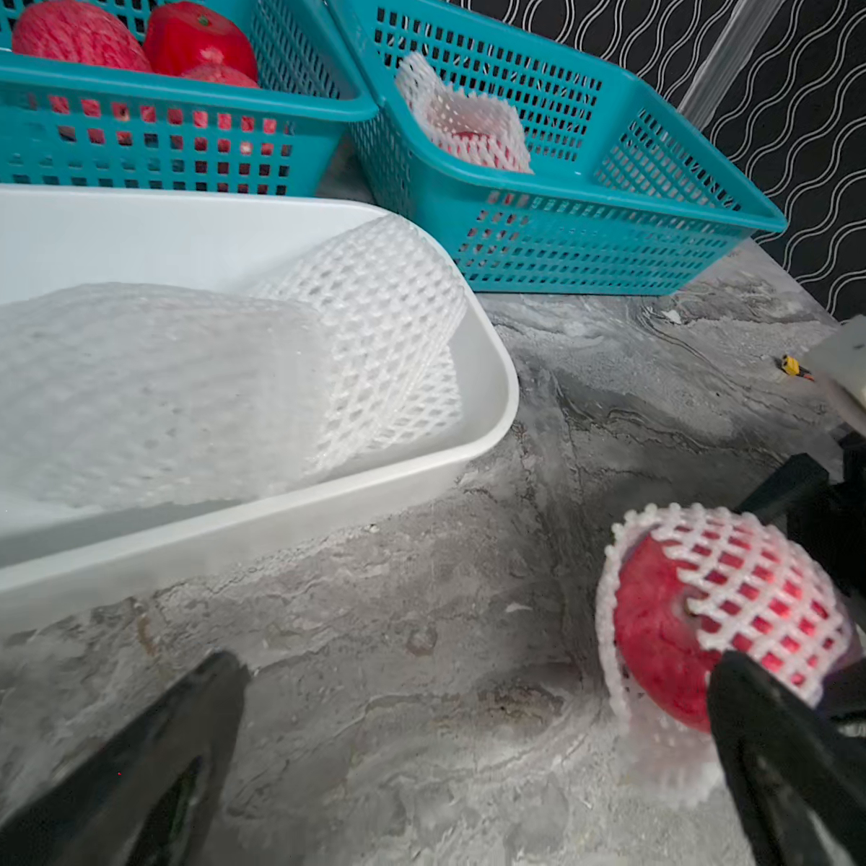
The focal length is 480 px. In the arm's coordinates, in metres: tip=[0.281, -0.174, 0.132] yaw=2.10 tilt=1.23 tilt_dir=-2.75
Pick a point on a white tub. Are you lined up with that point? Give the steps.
White tub: pixel (99, 571)
Spot straight below the gripper: (365, 776)
Gap right in the image: about -0.092 m
Gap up in the image: about 0.034 m
Image right, in the arm's axes = (cos(yaw), sin(yaw)) = (cos(2.10), sin(2.10)) = (-0.505, 0.863)
Image up, in the arm's axes = (-sin(yaw), cos(yaw)) = (-0.863, -0.505)
Move = gap right * image right + gap up * image up = -0.092 * (-0.505, 0.863) + 0.034 * (-0.863, -0.505) = (0.017, -0.097) m
Target = tip + move = (0.281, -0.174) + (0.017, -0.097) = (0.298, -0.271) m
Length of the move = sqrt(0.017^2 + (-0.097)^2) = 0.098 m
Lined up (within 0.02 m)? 0.098 >= 0.02, so no
